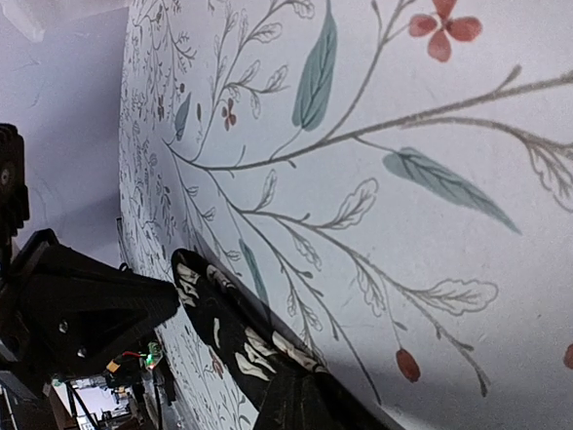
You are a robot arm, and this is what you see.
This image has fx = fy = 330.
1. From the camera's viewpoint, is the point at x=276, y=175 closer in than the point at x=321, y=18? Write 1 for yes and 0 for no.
0
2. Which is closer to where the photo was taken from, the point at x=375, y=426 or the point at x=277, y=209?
The point at x=375, y=426.
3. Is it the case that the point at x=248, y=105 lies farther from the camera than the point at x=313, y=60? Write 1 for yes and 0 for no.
1
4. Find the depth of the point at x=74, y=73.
About 37.2 centimetres.
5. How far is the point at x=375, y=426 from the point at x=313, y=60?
About 9.5 centimetres.
